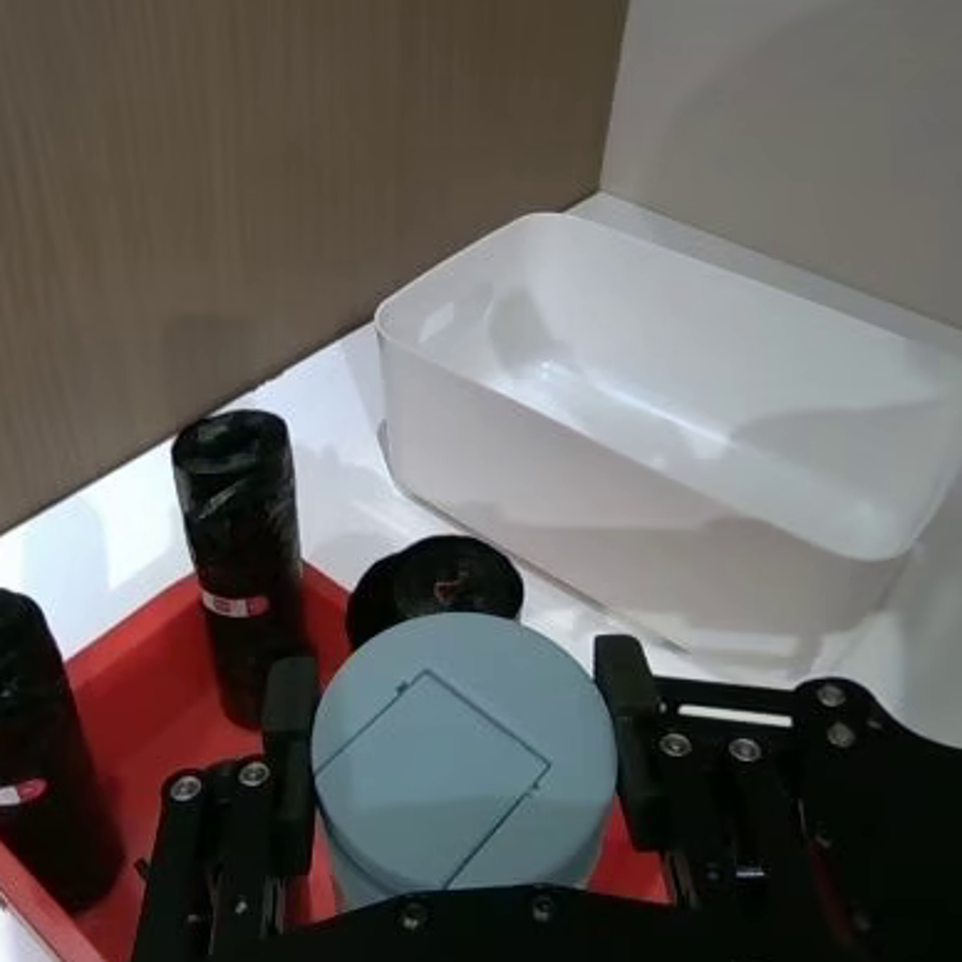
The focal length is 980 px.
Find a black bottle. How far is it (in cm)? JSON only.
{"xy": [229, 454], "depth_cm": 37.7}
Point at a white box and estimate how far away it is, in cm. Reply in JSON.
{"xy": [715, 452], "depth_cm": 63.7}
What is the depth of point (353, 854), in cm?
15.6
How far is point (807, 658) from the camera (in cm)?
45.6
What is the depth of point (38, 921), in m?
0.327
